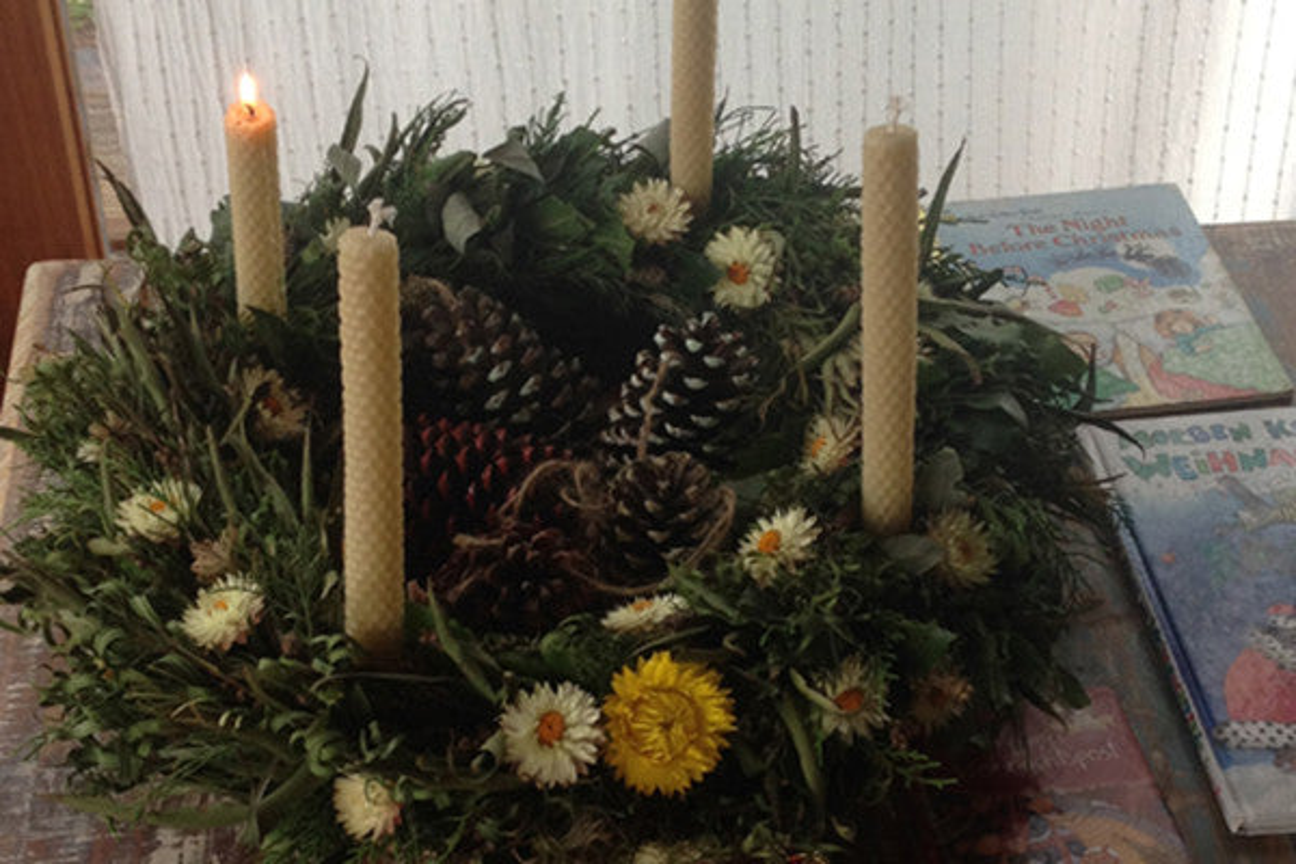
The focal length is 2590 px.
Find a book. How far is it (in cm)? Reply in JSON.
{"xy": [1124, 297], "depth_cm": 141.1}
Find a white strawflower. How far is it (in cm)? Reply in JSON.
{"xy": [551, 733], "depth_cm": 91.5}
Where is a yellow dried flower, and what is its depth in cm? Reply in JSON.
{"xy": [666, 724], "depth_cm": 91.6}
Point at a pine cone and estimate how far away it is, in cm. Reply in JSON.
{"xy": [487, 363], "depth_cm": 112.4}
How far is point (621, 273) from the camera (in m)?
1.194
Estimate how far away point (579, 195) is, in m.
1.205
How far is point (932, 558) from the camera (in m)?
0.968
